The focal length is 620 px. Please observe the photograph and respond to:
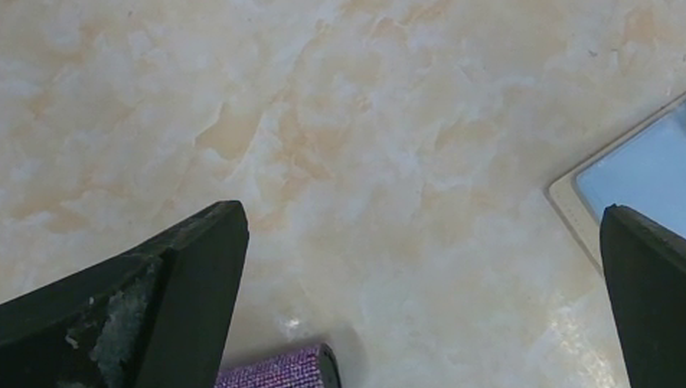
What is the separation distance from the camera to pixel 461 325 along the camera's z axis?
1.068 ft

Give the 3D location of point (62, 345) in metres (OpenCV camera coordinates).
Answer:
(-0.033, 0.018, 0.081)

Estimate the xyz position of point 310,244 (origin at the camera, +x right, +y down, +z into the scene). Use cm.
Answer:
(-1.6, 2.7, 34.8)

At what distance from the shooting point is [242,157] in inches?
14.13

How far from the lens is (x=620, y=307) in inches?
5.13

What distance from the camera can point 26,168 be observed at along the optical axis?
1.297ft

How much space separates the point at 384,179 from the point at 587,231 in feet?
0.36

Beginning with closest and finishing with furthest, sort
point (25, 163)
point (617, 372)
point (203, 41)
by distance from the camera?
1. point (617, 372)
2. point (203, 41)
3. point (25, 163)

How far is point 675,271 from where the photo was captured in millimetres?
99

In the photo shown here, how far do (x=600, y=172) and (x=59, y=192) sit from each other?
1.010 feet

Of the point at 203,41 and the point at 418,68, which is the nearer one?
the point at 418,68

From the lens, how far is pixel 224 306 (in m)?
0.14

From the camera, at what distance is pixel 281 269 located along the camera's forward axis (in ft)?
1.15

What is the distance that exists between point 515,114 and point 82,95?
0.25 metres

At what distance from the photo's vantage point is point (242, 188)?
0.36 meters

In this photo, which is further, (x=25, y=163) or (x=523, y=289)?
(x=25, y=163)

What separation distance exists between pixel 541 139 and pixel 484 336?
0.349ft

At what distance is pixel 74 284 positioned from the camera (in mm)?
101

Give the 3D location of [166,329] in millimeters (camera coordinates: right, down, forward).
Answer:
(-29, 23, 111)

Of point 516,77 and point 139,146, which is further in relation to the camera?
point 139,146

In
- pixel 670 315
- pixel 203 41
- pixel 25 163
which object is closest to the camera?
pixel 670 315

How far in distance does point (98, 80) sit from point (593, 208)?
0.29 m

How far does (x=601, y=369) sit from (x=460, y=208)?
0.352ft
